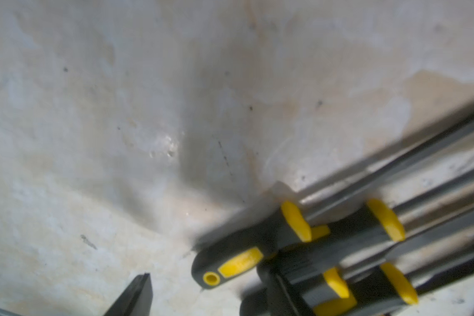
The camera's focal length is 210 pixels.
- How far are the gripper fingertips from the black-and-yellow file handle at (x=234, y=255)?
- 1.5 cm
